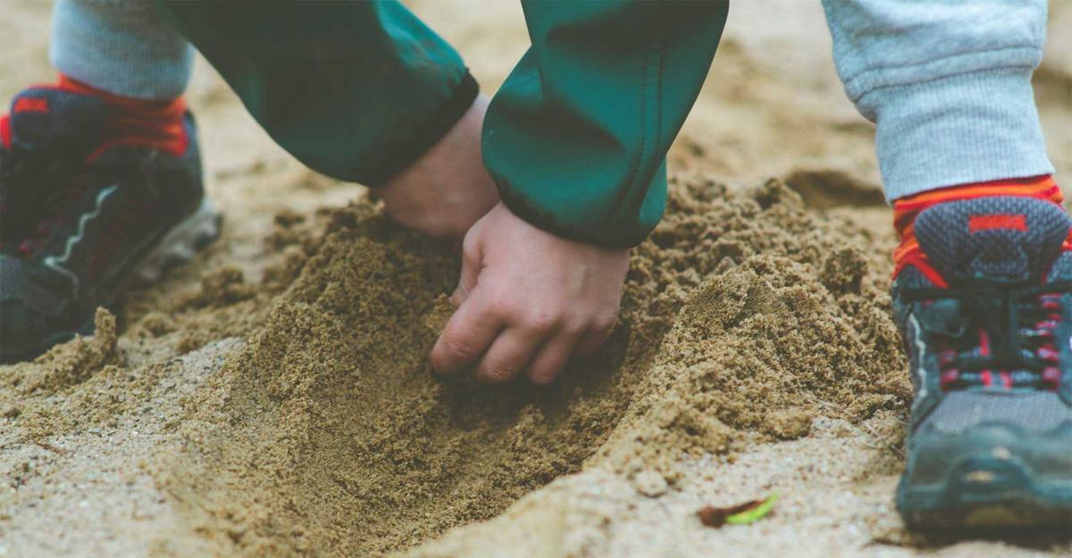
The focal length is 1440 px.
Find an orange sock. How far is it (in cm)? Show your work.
Position in the image: (958, 194)
Edge pixels: (897, 235), (1051, 177)
Apparent size = √((1051 - 897)² + (235 - 177)²) = 165 px
Physical size ≈ 7.2 cm
Distance from the camera = focal length · physical size / apparent size = 1440 · 7.2 / 165 = 62.8 cm
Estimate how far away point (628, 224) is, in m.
0.657
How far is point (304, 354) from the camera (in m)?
0.698
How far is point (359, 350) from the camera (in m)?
0.714
